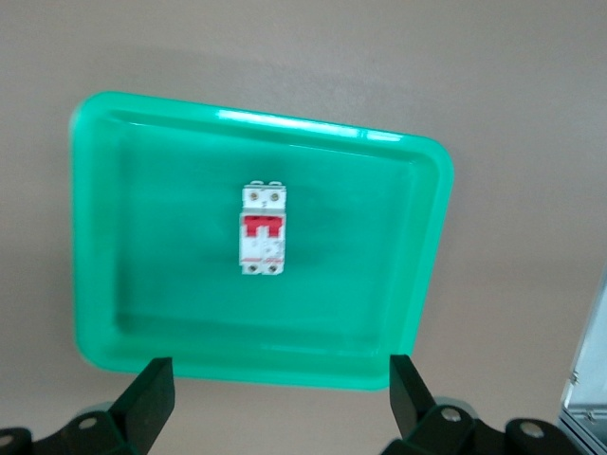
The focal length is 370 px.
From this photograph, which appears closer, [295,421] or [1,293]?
[1,293]

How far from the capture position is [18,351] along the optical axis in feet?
1.23

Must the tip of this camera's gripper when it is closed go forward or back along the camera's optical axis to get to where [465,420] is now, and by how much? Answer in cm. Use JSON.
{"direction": "back", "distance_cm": 6.3}

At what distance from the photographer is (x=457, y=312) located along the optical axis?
396 mm

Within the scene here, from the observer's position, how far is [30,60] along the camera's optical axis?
1.005 ft

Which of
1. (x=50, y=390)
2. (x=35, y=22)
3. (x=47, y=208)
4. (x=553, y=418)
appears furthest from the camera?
(x=553, y=418)

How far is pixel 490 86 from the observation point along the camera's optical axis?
33.7 centimetres

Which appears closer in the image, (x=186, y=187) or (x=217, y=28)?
(x=217, y=28)

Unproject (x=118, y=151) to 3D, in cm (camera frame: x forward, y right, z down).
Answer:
(33.0, -17.0, -7.0)

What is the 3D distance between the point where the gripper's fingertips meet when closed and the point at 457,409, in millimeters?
81

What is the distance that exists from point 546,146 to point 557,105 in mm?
38

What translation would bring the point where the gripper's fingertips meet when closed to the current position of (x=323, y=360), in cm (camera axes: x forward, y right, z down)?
(22.6, 3.0, 8.1)

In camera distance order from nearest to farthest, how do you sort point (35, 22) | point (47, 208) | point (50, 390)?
point (35, 22), point (47, 208), point (50, 390)

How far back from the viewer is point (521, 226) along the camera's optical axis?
0.38 m

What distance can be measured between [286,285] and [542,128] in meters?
0.29

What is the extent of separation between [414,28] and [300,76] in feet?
0.36

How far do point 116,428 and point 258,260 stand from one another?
7.74 inches

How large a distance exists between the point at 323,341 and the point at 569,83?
348mm

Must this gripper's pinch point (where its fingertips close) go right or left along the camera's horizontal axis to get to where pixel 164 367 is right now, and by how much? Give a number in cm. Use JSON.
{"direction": "left", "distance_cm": 4.4}

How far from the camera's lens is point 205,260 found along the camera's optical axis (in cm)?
36.2

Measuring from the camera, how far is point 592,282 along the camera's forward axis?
39.6 centimetres

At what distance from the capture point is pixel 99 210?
0.33 meters

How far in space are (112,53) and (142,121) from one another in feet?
0.20

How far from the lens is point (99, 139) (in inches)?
12.33

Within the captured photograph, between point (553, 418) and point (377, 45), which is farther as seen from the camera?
point (553, 418)

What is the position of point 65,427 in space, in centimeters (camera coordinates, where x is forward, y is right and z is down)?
(10.2, -6.8, 5.6)

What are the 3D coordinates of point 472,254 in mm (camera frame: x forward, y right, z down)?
(379, 173, 27)
